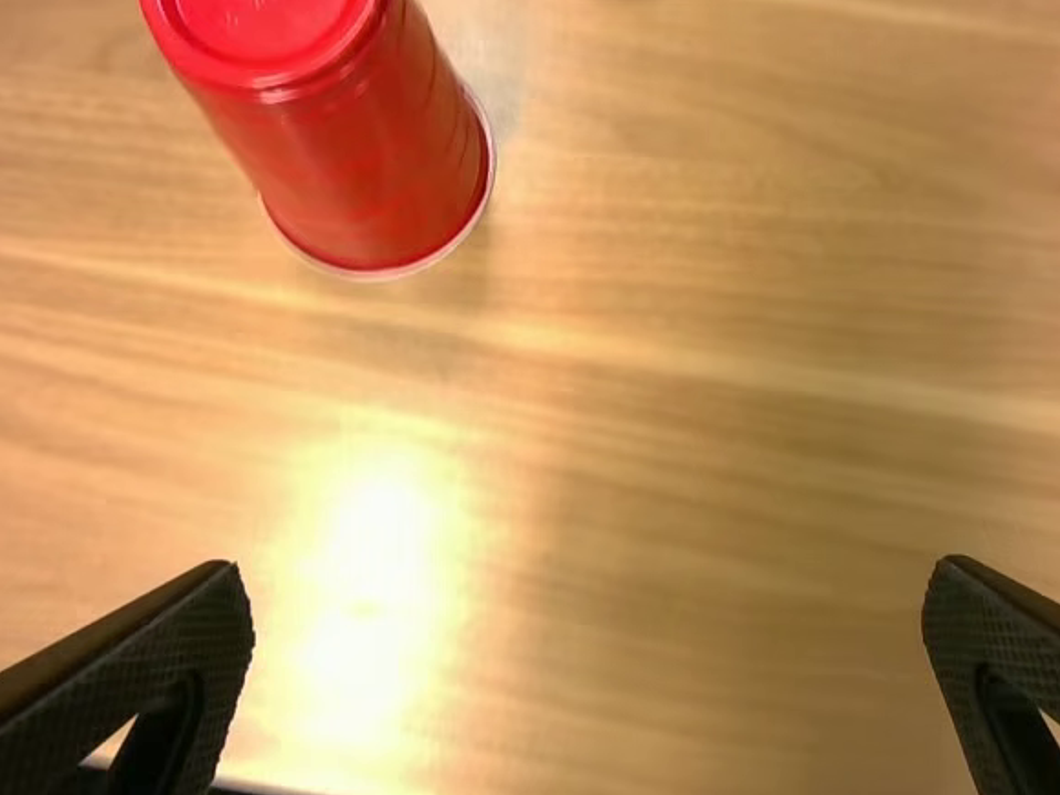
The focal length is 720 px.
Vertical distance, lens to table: 275 mm
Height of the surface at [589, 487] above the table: 0 mm
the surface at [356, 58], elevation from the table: 105 mm
